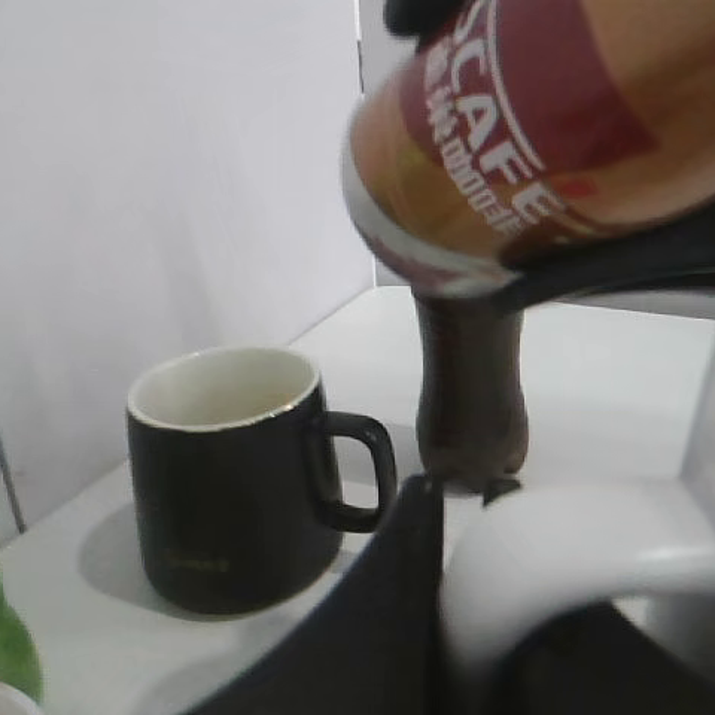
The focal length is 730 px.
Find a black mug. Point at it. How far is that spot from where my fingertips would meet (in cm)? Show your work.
Where the fingertips would meet: pixel (460, 549), depth: about 12.0 cm
Black mug: pixel (237, 477), depth: about 29.1 cm
Forward = object depth - fingertip depth = 29.1 - 12.0 = 17.1 cm
Right of the fingertips: about -8.5 cm
Down from the fingertips: about 2.2 cm
Distance = sqrt(forward^2 + right^2 + down^2) = sqrt(17.1^2 + (-8.5)^2 + 2.2^2) = 19.2 cm
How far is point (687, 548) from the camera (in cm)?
7.5
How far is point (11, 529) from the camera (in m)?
0.35
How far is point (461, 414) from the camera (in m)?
0.37
